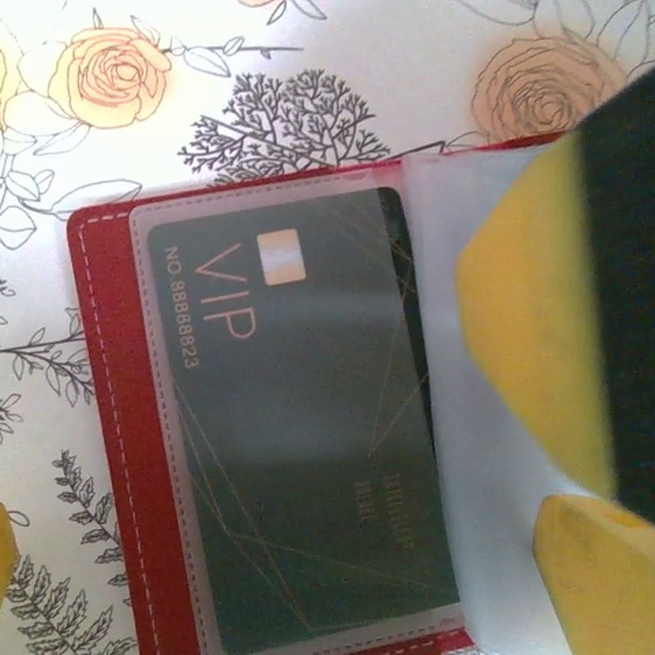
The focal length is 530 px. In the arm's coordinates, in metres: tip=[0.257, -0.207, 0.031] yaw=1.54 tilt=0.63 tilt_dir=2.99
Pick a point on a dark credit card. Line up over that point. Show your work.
Dark credit card: pixel (289, 303)
Spot straight below the gripper: (271, 513)
Offset right in the image ≈ 0.005 m
Offset up in the image ≈ 0.042 m
Image right, in the arm's axes = (cos(yaw), sin(yaw)) = (cos(1.54), sin(1.54)) = (0.031, 1.000)
Image up, in the arm's axes = (-sin(yaw), cos(yaw)) = (-1.000, 0.031)
Move = offset right × image right + offset up × image up = 0.005 × (0.031, 1.000) + 0.042 × (-1.000, 0.031) = (-0.042, 0.006) m
New position = tip + move = (0.257, -0.207) + (-0.042, 0.006) = (0.215, -0.201) m
Length of the move = √((-0.042)² + 0.006²) = 0.042 m
Already lined up (within 0.02 m)? 0.042 ≥ 0.02, so no
